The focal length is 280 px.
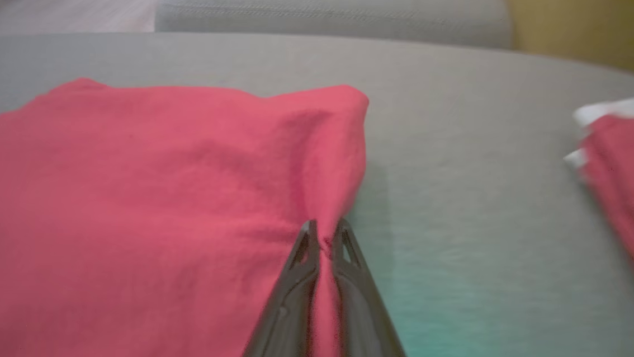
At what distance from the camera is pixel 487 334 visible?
9.9 centimetres

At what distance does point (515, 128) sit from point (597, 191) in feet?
0.183

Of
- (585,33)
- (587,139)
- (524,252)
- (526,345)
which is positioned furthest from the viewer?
(585,33)

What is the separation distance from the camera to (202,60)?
0.231 m

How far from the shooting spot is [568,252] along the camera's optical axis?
0.119m

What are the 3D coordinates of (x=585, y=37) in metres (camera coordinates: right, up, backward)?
(0.340, 0.180, -0.343)

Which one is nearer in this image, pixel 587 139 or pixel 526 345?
pixel 526 345

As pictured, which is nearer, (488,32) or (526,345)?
(526,345)

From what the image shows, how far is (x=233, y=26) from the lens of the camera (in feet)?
1.336

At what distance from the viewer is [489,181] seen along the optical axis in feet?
0.473

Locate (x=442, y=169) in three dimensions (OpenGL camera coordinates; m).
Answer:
(0.068, 0.005, -0.149)

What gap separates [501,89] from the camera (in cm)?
19.9

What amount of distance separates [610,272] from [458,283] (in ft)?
0.239

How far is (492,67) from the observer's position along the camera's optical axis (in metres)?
0.216

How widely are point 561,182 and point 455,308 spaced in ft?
0.328

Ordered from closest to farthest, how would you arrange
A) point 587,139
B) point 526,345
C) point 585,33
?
point 526,345, point 587,139, point 585,33

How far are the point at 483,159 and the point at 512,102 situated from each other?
0.067m

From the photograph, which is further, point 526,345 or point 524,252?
point 524,252

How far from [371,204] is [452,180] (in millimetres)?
47

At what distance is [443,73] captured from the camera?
21.0 centimetres

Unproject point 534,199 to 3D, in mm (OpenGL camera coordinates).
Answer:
(112, -11, -137)

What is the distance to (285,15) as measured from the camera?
1.292ft

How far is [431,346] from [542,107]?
18.0cm
